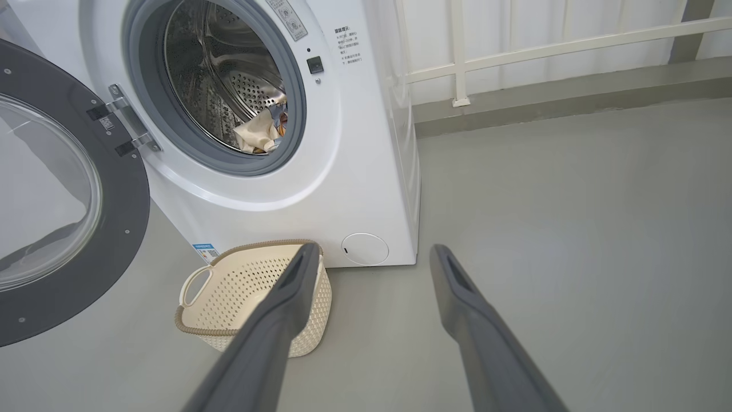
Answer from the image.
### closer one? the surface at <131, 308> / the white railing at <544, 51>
the surface at <131, 308>

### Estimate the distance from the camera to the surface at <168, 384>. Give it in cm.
approximately 54.1 centimetres

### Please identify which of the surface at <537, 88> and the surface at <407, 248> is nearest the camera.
the surface at <407, 248>

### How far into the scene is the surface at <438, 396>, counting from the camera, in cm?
approximately 40.6 centimetres

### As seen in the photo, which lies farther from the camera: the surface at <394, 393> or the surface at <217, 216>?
the surface at <217, 216>

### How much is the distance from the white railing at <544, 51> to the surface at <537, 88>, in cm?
approximately 16.2 centimetres

